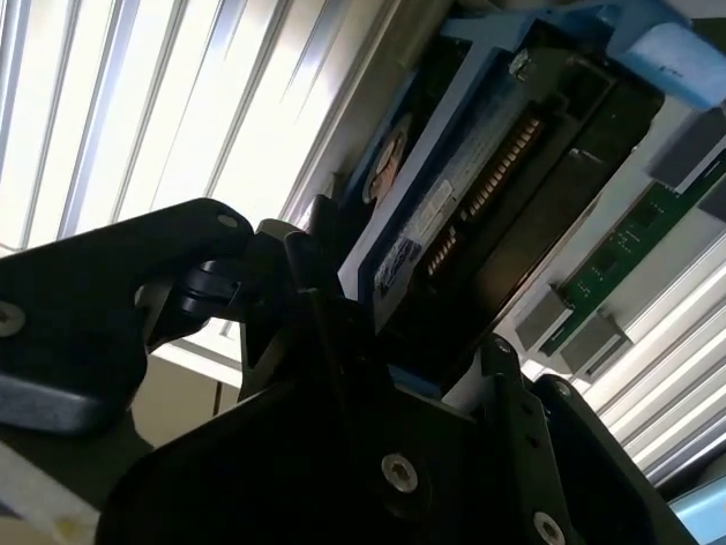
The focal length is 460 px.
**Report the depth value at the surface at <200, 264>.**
Estimated at 9.7 cm.

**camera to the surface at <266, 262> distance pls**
The depth is 10.7 cm.

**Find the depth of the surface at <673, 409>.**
It's roughly 32.1 cm from the lens.

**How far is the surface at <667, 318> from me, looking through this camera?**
28.1 cm or so.

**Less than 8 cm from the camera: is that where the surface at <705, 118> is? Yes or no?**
No

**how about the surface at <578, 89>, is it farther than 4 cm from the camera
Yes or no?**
Yes

